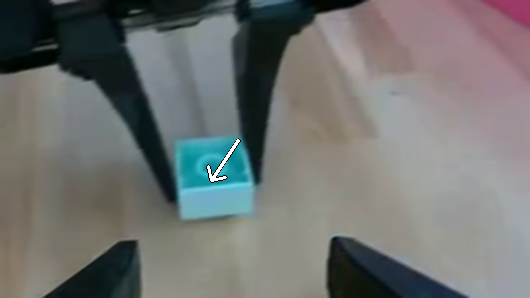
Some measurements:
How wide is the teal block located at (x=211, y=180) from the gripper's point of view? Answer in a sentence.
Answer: The breadth of the teal block located at (x=211, y=180) is about 3 cm.
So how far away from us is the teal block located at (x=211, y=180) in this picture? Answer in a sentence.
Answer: The camera depth at the teal block located at (x=211, y=180) is 23 cm.
